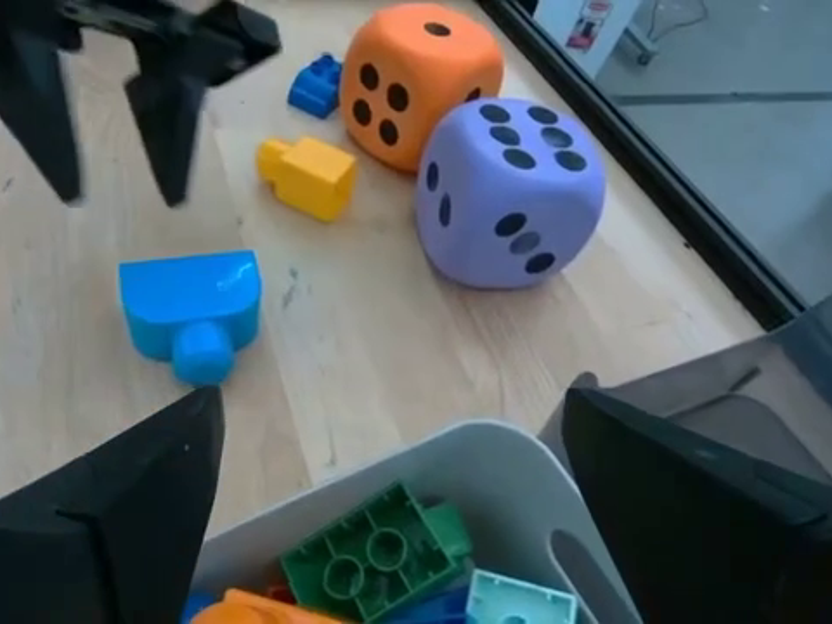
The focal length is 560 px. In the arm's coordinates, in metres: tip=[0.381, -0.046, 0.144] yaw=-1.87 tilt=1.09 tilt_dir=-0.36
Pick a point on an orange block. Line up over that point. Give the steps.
Orange block: at (423, 58)
Where the gripper would land: (343, 563)
Error right in the picture ~ 0.040 m
Error up in the picture ~ 0.267 m
Picture right, in the arm's axes = (cos(yaw), sin(yaw)) = (cos(-1.87), sin(-1.87)) = (-0.295, -0.956)
Picture up, in the arm's axes = (-sin(yaw), cos(yaw)) = (0.956, -0.295)
Move = error right * picture right + error up * picture up = 0.040 * (-0.295, -0.956) + 0.267 * (0.956, -0.295) = (0.243, -0.117) m
Goal = tip + move = (0.381, -0.046) + (0.243, -0.117) = (0.624, -0.163) m
Length of the move = sqrt(0.243**2 + (-0.117)**2) = 0.270 m
Lined up before the move (within 0.02 m)? 0.270 >= 0.02, so no
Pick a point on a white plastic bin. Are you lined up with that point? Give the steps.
White plastic bin: at (482, 467)
Where the gripper would land: (343, 563)
Error right in the picture ~ 0.047 m
Error up in the picture ~ 0.030 m
Picture right, in the arm's axes = (cos(yaw), sin(yaw)) = (cos(-1.87), sin(-1.87)) = (-0.295, -0.956)
Picture up, in the arm's axes = (-sin(yaw), cos(yaw)) = (0.956, -0.295)
Move = error right * picture right + error up * picture up = 0.047 * (-0.295, -0.956) + 0.030 * (0.956, -0.295) = (0.015, -0.054) m
Goal = tip + move = (0.381, -0.046) + (0.015, -0.054) = (0.396, -0.100) m
Length of the move = sqrt(0.015**2 + (-0.054)**2) = 0.056 m
Lined up (within 0.02 m)? 0.056 >= 0.02, so no
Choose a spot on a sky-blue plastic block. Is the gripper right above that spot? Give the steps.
Sky-blue plastic block: at (193, 293)
Where the gripper would land: (343, 563)
Error right in the picture ~ -0.067 m
Error up in the picture ~ 0.115 m
Picture right, in the arm's axes = (cos(yaw), sin(yaw)) = (cos(-1.87), sin(-1.87)) = (-0.295, -0.956)
Picture up, in the arm's axes = (-sin(yaw), cos(yaw)) = (0.956, -0.295)
Move = error right * picture right + error up * picture up = -0.067 * (-0.295, -0.956) + 0.115 * (0.956, -0.295) = (0.130, 0.030) m
Goal = tip + move = (0.381, -0.046) + (0.130, 0.030) = (0.511, -0.016) m
Length of the move = sqrt(0.130**2 + 0.030**2) = 0.133 m
Lined up (within 0.02 m)? 0.133 >= 0.02, so no
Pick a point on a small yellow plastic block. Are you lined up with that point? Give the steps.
Small yellow plastic block: at (309, 170)
Where the gripper would land: (343, 563)
Error right in the picture ~ -0.020 m
Error up in the picture ~ 0.214 m
Picture right, in the arm's axes = (cos(yaw), sin(yaw)) = (cos(-1.87), sin(-1.87)) = (-0.295, -0.956)
Picture up, in the arm's axes = (-sin(yaw), cos(yaw)) = (0.956, -0.295)
Move = error right * picture right + error up * picture up = -0.020 * (-0.295, -0.956) + 0.214 * (0.956, -0.295) = (0.210, -0.044) m
Goal = tip + move = (0.381, -0.046) + (0.210, -0.044) = (0.591, -0.090) m
Length of the move = sqrt(0.210**2 + (-0.044)**2) = 0.215 m
Lined up (within 0.02 m)? 0.215 >= 0.02, so no
